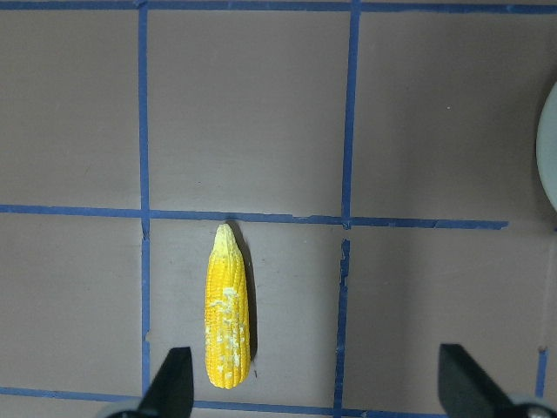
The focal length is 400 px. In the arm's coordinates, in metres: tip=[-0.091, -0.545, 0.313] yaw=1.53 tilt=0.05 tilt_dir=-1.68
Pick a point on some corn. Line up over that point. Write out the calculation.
Corn: pixel (227, 320)
Going straight down, the gripper lands at: (305, 231)
Error right in the picture ≈ -0.088 m
Error up in the picture ≈ -0.096 m
Picture right, in the arm's axes = (cos(yaw), sin(yaw)) = (cos(1.53), sin(1.53)) = (0.041, 0.999)
Picture up, in the arm's axes = (-sin(yaw), cos(yaw)) = (-0.999, 0.041)
Move = error right · picture right + error up · picture up = -0.088 · (0.041, 0.999) + (-0.096) · (-0.999, 0.041) = (0.092, -0.092) m
Target = tip + move = (-0.091, -0.545) + (0.092, -0.092) = (0.001, -0.637) m
Distance to move = √(0.092² + (-0.092)²) = 0.130 m
Lined up before the move (within 0.02 m)? 0.130 ≥ 0.02, so no
